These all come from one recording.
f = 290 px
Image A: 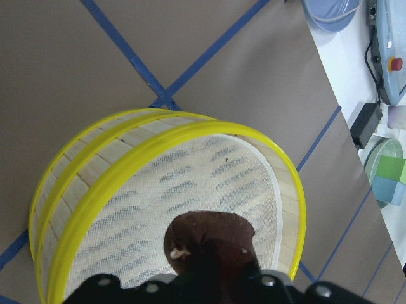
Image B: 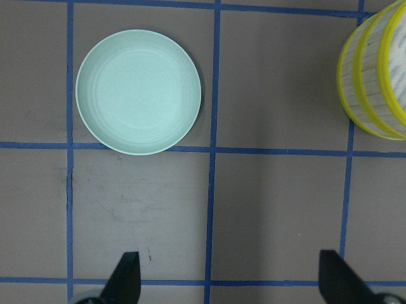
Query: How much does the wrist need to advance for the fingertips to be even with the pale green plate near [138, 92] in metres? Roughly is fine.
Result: 0.35
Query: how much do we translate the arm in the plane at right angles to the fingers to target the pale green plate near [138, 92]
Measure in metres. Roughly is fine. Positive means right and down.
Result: (-0.13, -0.12)
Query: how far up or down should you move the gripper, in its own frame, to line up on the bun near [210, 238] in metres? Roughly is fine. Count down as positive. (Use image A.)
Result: -0.02
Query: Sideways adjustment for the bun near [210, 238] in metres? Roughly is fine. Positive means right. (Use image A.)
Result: -0.01
